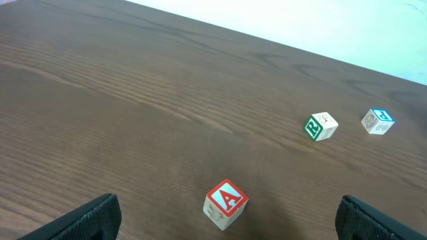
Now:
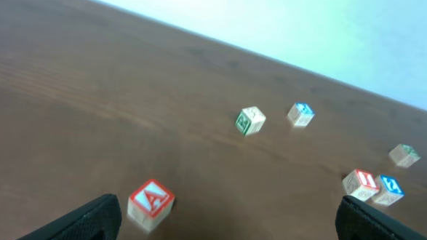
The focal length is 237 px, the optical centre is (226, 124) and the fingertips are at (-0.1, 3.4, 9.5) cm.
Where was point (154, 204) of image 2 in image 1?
[230, 204]
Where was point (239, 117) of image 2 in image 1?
[309, 122]
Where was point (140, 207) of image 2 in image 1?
[216, 206]
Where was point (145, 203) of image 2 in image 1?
[221, 202]
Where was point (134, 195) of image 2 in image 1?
[210, 193]
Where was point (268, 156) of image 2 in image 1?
[340, 165]
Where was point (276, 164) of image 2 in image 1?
[350, 173]
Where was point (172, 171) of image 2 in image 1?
[243, 173]
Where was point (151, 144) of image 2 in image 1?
[223, 146]
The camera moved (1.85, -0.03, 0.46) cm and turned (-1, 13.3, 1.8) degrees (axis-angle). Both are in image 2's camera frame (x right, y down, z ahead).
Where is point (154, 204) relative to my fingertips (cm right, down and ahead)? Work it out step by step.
Match in image 1: (230, 204)
Lens distortion: small
With the camera's turn undone = (230, 204) rotated by (1, -13.3, -1.8) degrees = (177, 202)
Shift in x = 177 - 154 = 23 px
Pixels from centre = 177 - 226 = -49 px
Depth = (focal length × move right - pixels from centre × move ahead) / shift = (237 × 1.85 - (-49) × 0.46) / 23 = (438.45 - (-22.54)) / 23 = 460.99 / 23 = 20.0 cm
Right of the camera = (x - centre x) × depth / focal length = (154 - 226) × 20.0 / 237 = -6.1 cm
Down from the camera = (y - centre y) × depth / focal length = (204 - 124) × 20.0 / 237 = 6.8 cm
Offset = (right, down, depth) - fingertips = (-6.1, 6.8, 20.0) - (-0.1, 3.4, 9.5) = (-6.0, 3.4, 10.5) cm
Between the fingers? no
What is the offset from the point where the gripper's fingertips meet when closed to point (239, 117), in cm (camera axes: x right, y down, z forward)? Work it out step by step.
Match in image 1: (309, 122)
Lens distortion: small
With the camera's turn undone = (309, 122) rotated by (1, -13.3, -1.8) degrees = (251, 116)
Shift in x = 251 - 239 = 12 px
Pixels from centre = 251 - 226 = 25 px
Depth = (focal length × move right - pixels from centre × move ahead) / shift = (237 × 1.85 - 25 × 0.46) / 12 = (438.45 - 11.5) / 12 = 426.95 / 12 = 35.6 cm
Right of the camera = (x - centre x) × depth / focal length = (239 - 226) × 35.6 / 237 = 2.0 cm
Down from the camera = (y - centre y) × depth / focal length = (117 - 124) × 35.6 / 237 = -1.1 cm
Offset = (right, down, depth) - fingertips = (2.0, -1.1, 35.6) - (-0.1, 3.4, 9.5) = (2.1, -4.5, 26.1) cm
Between the fingers? no
